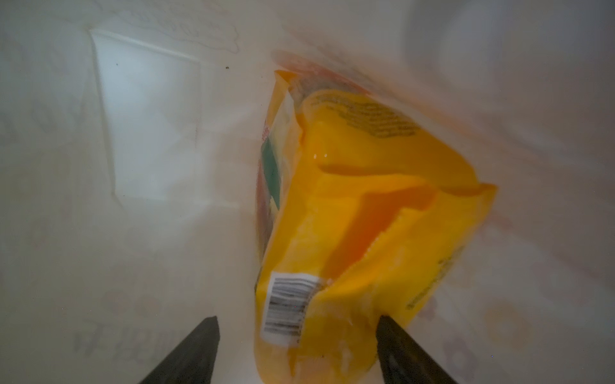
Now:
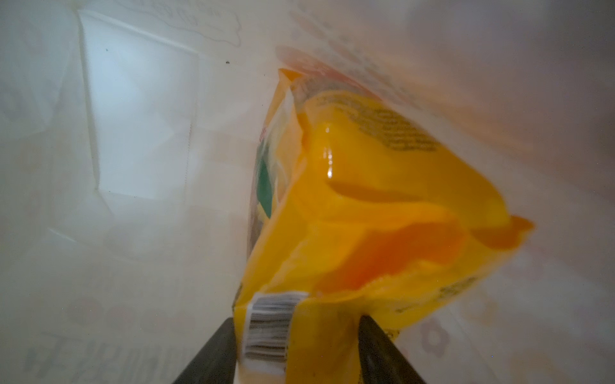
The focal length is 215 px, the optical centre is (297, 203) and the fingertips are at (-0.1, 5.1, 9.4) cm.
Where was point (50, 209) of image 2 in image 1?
[76, 212]
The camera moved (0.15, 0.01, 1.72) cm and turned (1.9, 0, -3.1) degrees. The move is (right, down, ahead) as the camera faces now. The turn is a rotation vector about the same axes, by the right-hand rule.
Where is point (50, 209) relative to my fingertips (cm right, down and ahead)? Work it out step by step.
In image 1: (76, 212)
Lens distortion: small
Without the rotation = (76, 212) rotated by (-1.9, 0, 3.1) degrees = (75, 207)
Disparity in x = 75 − 50 = 25 px
Pixels from centre = 75 − 297 = -222 px
Depth = (focal length × move right − pixels from centre × move ahead) ÷ disparity = (215 × 0.15 − (-222) × 1.72) ÷ 25 = (32.25 − (-381.84)) ÷ 25 = 414.09 ÷ 25 = 16.6 cm
Right of the camera ≈ -19.1 cm
Down from the camera ≈ 0.3 cm
From the fingertips = (right, down, depth) − fingertips = (-19.1, 0.3, 16.6) − (-0.1, 5.1, 9.4) = (-19.0, -4.8, 7.2) cm
Would closing now pinch that exact spot? no
